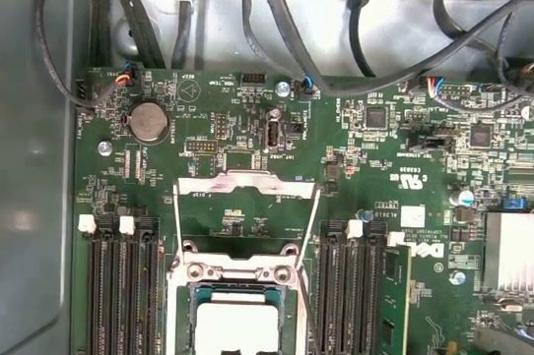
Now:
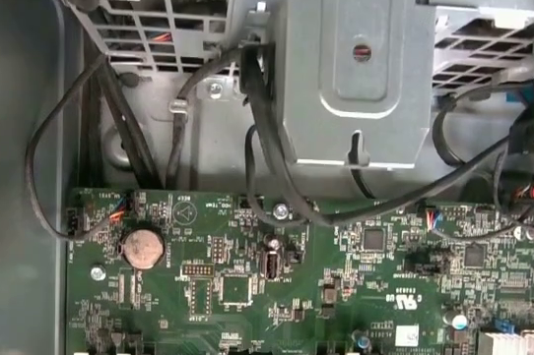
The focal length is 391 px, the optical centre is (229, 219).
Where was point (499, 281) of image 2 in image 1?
[507, 162]
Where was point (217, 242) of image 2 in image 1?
[220, 119]
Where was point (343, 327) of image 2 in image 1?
[347, 206]
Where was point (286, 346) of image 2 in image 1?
[289, 224]
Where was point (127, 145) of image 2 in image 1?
[134, 30]
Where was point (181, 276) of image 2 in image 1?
[185, 152]
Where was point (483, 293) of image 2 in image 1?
[490, 174]
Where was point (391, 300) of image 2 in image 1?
[395, 179]
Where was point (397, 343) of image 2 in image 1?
[403, 224]
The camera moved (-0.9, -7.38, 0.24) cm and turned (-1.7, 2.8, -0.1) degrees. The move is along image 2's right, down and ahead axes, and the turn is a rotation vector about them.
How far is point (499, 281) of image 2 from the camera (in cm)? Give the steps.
Match in image 1: (507, 162)
Lens distortion: small
Corrected for the turn = (507, 162) rotated by (1.7, -2.8, 0.1) degrees = (480, 153)
Parallax in y = 153 - 281 = -128 px
Pixels from centre = 153 - 219 = -66 px
Depth = (focal length * move down - pixels from centre * move ahead) / parallax = (391 * (-7.38) - (-66) * 0.24) / (-128) = (-2885.58 - (-15.84)) / (-128) = -2869.74 / (-128) = 22.4 cm
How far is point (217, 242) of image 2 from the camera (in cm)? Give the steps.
Match in image 1: (220, 119)
Lens distortion: small
Corrected for the turn = (220, 119) rotated by (1.7, -2.8, 0.1) degrees = (201, 106)
Parallax in y = 106 - 242 = -136 px
Pixels from centre = 106 - 219 = -113 px
Depth = (focal length * move down - pixels from centre * move ahead) / parallax = (391 * (-7.38) - (-113) * 0.24) / (-136) = (-2885.58 - (-27.12)) / (-136) = -2858.46 / (-136) = 21.0 cm
